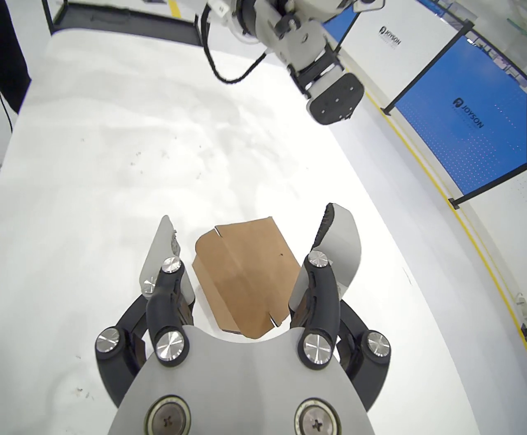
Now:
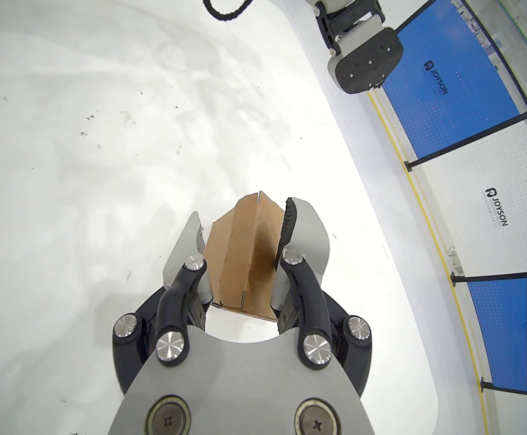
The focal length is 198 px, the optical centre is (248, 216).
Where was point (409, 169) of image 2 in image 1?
[456, 207]
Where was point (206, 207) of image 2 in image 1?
[215, 221]
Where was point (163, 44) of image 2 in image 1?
[196, 106]
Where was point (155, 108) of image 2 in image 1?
[185, 149]
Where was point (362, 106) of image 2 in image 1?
[393, 146]
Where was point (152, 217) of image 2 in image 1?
[171, 225]
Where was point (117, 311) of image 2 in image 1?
[133, 294]
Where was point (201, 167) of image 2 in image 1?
[215, 190]
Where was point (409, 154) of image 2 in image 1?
[453, 190]
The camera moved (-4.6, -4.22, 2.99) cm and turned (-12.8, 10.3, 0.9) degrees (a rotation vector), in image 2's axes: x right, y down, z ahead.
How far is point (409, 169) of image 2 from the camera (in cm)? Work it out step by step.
In image 1: (456, 207)
Lens distortion: too large to triangulate
Depth by eye ≈ 210.7 cm
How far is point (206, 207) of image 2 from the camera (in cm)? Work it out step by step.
In image 1: (215, 221)
Lens distortion: small
Corrected for the turn = (215, 221) rotated by (12.8, -10.3, -0.9) degrees = (175, 176)
Disparity in x = 175 - 206 = -31 px
Pixels from centre = 175 - 248 = -73 px
Depth = (focal length · move right - pixels from centre · move ahead) / disparity = (198 · (-4.6) - (-73) · 2.99) / (-31) = (-910.8 - (-218.27)) / (-31) = -692.53 / (-31) = 22.3 cm
